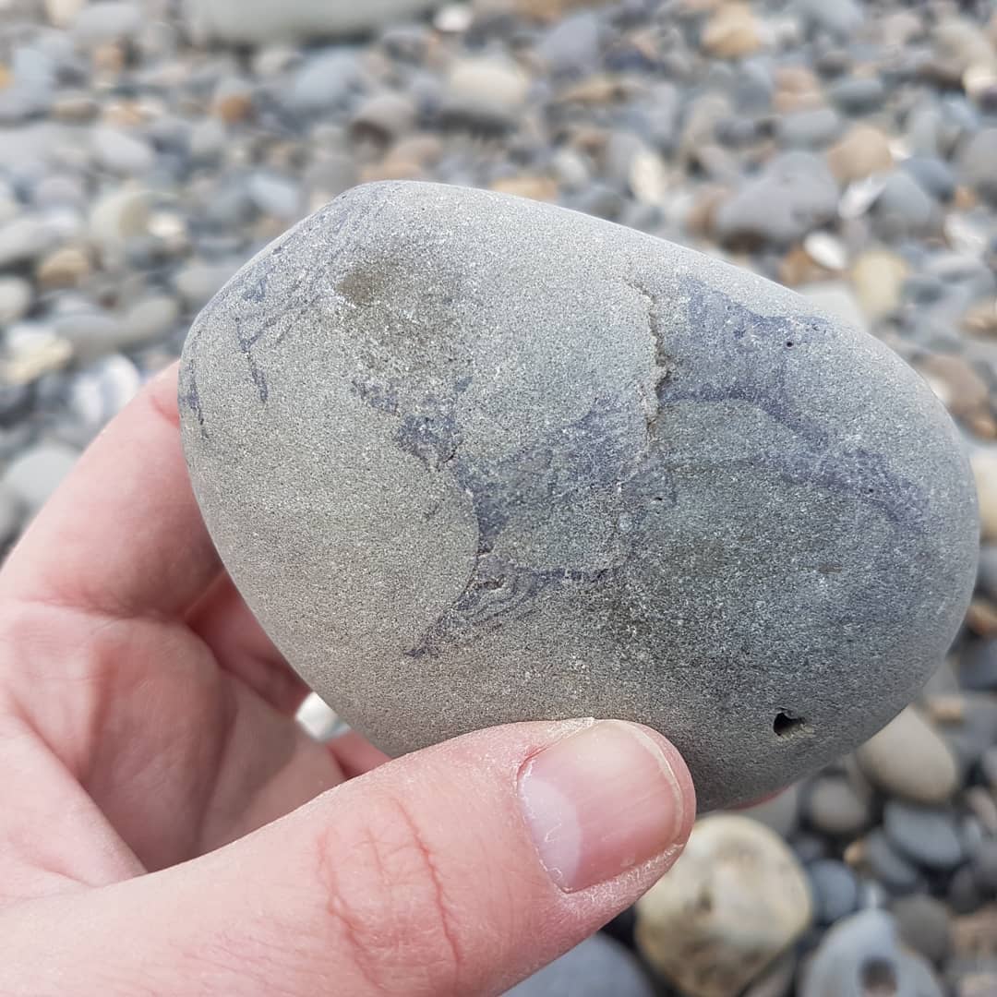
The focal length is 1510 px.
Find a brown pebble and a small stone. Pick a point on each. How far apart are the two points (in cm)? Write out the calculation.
Brown pebble: at (527, 186), depth ≈ 55.4 cm
Small stone: at (780, 201), depth ≈ 51.2 cm
Offset across the image ≈ 8.6 cm
Depth offset = 55.4 − 51.2 = 4.2 cm
Straight-line distance = √(offset across the image² + depth offset²) = √(8.6² + 4.2²) = 9.6 cm
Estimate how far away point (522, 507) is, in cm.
26.6
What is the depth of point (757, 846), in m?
0.34
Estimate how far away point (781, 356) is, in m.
0.27
